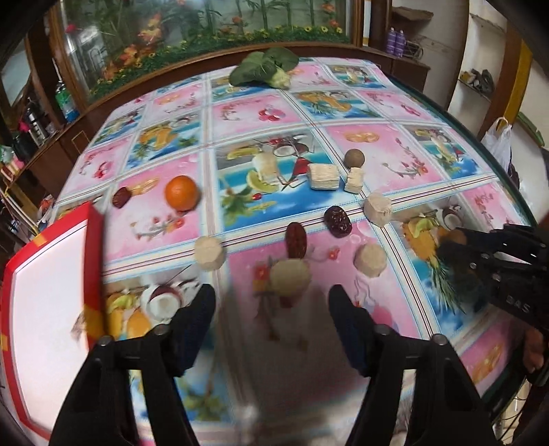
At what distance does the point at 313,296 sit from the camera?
144 millimetres

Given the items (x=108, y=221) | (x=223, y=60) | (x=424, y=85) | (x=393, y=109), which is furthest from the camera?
(x=424, y=85)

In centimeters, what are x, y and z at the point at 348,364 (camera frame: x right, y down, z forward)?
(5.1, 8.9, 11.6)

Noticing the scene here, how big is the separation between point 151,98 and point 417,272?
610 mm

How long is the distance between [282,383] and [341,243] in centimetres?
11.5

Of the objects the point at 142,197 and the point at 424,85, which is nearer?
the point at 142,197

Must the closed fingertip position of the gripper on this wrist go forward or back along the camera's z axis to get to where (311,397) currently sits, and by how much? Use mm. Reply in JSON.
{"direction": "back", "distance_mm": 25}

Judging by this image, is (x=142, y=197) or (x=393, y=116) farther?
(x=393, y=116)

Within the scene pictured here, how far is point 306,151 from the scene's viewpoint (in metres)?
0.230

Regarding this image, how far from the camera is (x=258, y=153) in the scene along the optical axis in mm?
232

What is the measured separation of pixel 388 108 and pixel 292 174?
27.8 centimetres

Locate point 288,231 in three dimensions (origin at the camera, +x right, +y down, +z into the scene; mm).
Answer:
(12, -1, 162)

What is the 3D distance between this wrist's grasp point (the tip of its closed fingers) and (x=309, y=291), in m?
0.033

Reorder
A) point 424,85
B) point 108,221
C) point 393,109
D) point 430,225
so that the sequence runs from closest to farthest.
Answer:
point 430,225 < point 108,221 < point 393,109 < point 424,85

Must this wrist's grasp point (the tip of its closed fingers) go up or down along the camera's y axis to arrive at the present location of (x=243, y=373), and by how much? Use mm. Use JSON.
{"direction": "down", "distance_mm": 60}

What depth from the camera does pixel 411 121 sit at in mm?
278

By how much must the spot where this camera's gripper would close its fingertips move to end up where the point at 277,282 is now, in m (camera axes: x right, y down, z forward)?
(0.003, -0.002, 0.008)

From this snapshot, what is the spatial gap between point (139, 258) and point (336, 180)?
0.642 ft

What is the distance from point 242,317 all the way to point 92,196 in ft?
0.935

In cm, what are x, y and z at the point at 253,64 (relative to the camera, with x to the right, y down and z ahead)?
(-3.8, -33.3, 32.3)

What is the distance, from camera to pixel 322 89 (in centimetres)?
34.5

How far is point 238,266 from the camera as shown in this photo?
16.1 cm

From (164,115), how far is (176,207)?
28.8cm

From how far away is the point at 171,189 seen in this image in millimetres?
173

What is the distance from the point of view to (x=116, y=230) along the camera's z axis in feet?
0.625

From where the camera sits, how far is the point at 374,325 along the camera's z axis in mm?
74
